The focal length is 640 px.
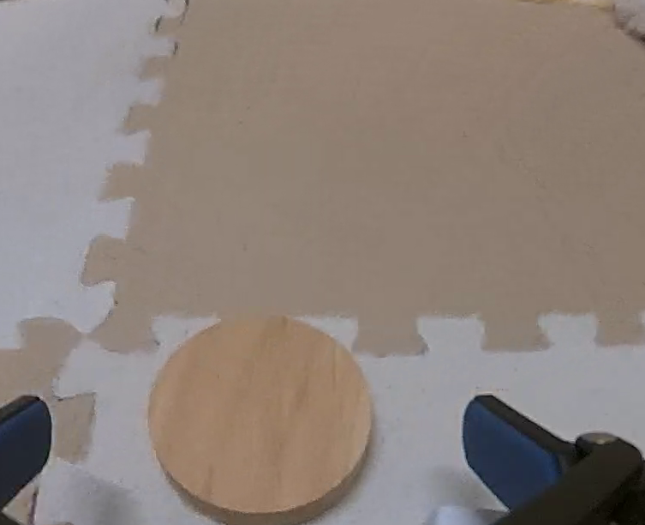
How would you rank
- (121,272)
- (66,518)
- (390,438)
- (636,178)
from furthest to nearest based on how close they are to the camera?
(636,178) → (121,272) → (390,438) → (66,518)

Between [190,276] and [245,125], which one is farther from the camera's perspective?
[245,125]

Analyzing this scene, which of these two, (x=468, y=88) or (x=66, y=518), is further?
(x=468, y=88)

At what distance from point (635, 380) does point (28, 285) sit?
23.8 centimetres

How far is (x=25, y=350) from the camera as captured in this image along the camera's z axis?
215mm

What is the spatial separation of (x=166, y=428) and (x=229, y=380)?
2.5 centimetres

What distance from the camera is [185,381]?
19.1 cm

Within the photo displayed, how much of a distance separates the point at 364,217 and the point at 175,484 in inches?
5.44

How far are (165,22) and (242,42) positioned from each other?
5.7 cm

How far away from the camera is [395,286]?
0.243 meters

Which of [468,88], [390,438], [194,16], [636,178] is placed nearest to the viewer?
[390,438]

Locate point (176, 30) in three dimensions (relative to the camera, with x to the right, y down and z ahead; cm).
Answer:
(-8.8, -14.2, 36.4)

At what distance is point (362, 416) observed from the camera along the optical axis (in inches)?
7.35

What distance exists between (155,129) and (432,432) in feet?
0.641

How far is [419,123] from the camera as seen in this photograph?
0.311 meters

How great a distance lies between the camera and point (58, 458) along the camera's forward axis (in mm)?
189

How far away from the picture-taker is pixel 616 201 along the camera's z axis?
28.0cm

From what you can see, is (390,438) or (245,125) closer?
(390,438)

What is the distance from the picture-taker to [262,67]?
1.109 feet

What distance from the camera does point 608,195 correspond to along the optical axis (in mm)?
283

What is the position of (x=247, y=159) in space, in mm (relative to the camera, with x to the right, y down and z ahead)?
(-34, -47, 288)

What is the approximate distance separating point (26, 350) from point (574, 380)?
201 millimetres

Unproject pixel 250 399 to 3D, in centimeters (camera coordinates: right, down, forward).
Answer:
(-2.1, 4.1, 18.8)
